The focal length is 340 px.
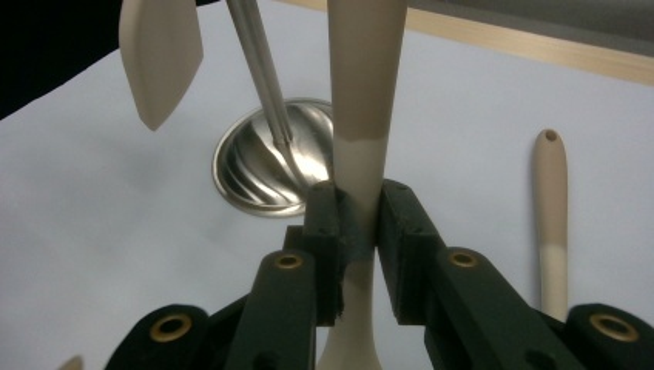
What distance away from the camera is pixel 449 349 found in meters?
0.061

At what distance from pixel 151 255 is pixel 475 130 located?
0.993 feet

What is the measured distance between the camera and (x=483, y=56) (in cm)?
37.1

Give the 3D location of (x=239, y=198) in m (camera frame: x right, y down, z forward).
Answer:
(-0.075, 0.011, 0.290)

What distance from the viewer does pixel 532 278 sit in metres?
0.226

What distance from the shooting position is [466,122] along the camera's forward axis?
31.7 cm

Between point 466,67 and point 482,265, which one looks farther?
point 466,67

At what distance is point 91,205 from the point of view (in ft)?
1.002

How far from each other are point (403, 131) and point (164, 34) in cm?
21.1

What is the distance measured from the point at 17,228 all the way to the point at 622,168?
518 mm

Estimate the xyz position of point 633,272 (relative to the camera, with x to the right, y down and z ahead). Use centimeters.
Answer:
(20.3, 5.8, 22.0)

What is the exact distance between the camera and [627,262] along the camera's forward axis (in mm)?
224

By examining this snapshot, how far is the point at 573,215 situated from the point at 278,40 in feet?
1.225

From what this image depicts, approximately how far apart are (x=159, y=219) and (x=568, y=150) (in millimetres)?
357

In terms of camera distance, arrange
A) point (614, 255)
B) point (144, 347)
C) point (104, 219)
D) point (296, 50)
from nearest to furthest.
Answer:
point (144, 347), point (614, 255), point (104, 219), point (296, 50)

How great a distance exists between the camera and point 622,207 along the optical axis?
248 millimetres

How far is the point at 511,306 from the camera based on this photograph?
2.20 inches

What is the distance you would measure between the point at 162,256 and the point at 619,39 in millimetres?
1771

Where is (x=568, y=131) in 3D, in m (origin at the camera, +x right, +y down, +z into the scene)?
(0.216, -0.048, 0.297)

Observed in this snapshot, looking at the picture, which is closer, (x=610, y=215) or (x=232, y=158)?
(x=610, y=215)

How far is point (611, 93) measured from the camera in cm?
31.9

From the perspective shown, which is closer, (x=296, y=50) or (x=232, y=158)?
(x=232, y=158)

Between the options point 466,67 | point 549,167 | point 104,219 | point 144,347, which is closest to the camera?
point 144,347
